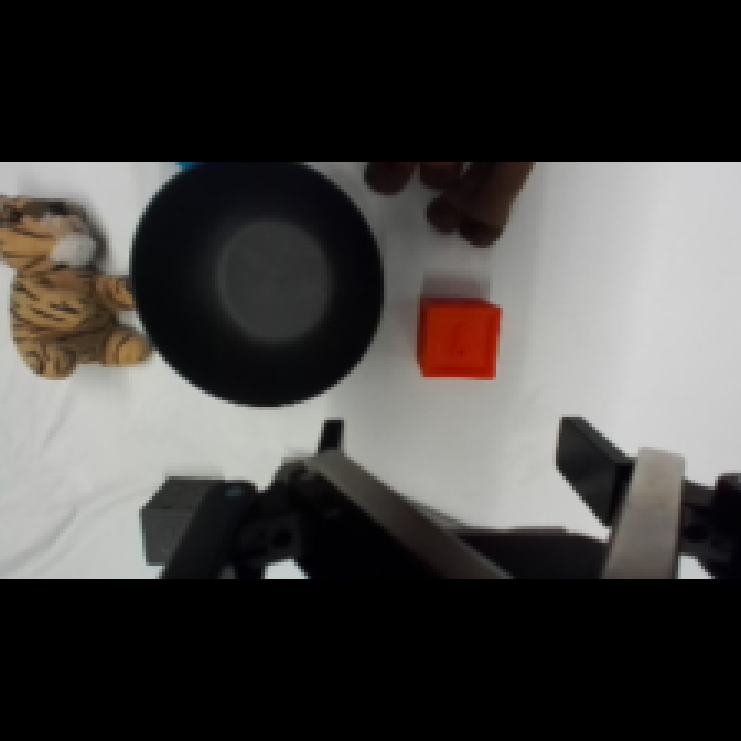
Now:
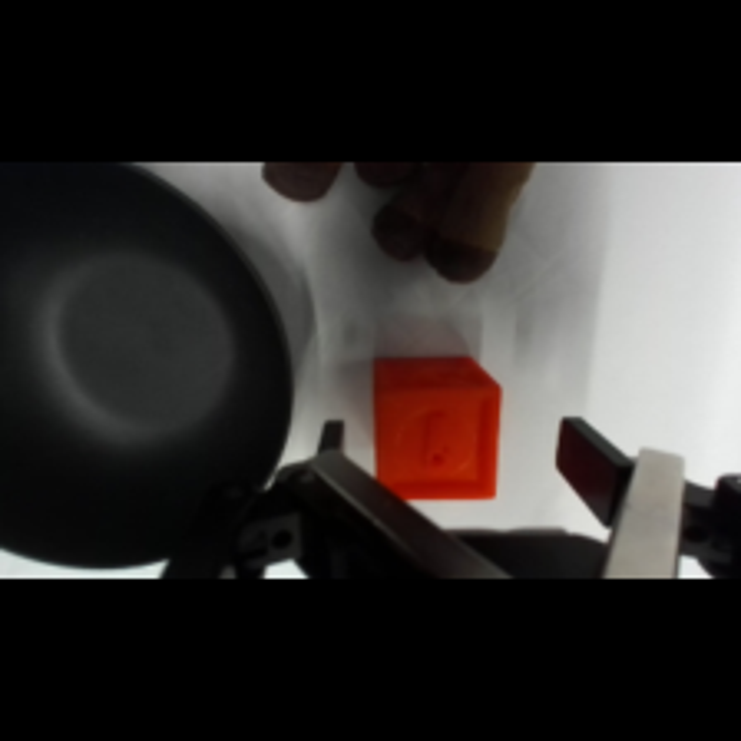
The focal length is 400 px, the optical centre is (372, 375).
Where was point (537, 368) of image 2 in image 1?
[524, 309]
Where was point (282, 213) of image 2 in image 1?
[371, 201]
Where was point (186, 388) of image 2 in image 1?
[299, 310]
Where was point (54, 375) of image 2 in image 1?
[217, 297]
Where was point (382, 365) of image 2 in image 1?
[425, 300]
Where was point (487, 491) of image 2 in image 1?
[490, 373]
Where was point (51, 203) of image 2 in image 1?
[243, 187]
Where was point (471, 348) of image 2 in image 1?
[483, 292]
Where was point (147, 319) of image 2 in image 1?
[279, 263]
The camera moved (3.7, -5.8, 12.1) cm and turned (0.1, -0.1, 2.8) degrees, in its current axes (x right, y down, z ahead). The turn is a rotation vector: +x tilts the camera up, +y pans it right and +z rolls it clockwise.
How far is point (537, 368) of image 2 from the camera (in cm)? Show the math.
In image 1: (524, 309)
Lens distortion: small
With the camera's turn undone = (524, 309) rotated by (-0.1, 0.1, -2.8) degrees = (521, 302)
Parallax in y = 302 - 368 = -66 px
Pixels from centre = 302 - 375 = -73 px
Depth = (focal length * move down - pixels from centre * move ahead) / parallax = (400 * (-5.8) - (-73) * 12.1) / (-66) = (-2320 - (-883.3)) / (-66) = -1436.7 / (-66) = 21.8 cm
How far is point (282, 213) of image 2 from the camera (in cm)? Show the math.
In image 1: (371, 201)
Lens distortion: small
With the camera's turn undone = (371, 201) rotated by (-0.1, 0.1, -2.8) degrees = (363, 202)
Parallax in x = 363 - 282 = 81 px
Pixels from centre = 363 - 372 = -9 px
Depth = (focal length * move right - pixels from centre * move ahead) / parallax = (400 * 3.7 - (-9) * 12.1) / 81 = (1480 - (-108.9)) / 81 = 1588.9 / 81 = 19.6 cm
